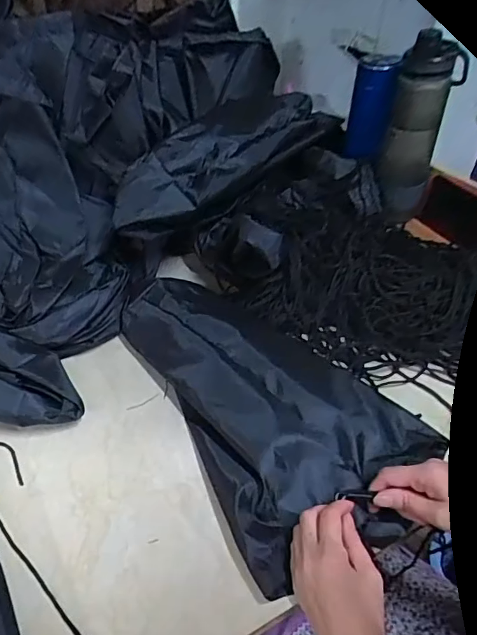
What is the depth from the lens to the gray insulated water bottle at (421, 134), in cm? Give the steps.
Opposite edges: (452, 40), (387, 217)
Actual size parallel to the image plane ≈ 29.6 cm
Size in pixels = √((452 - 387)² + (217 - 40)²) = 189 px
Focal length ≈ 480 px
Depth = focal length × actual size / size in pixels = 480 × 29.6 / 189 = 75.2 cm
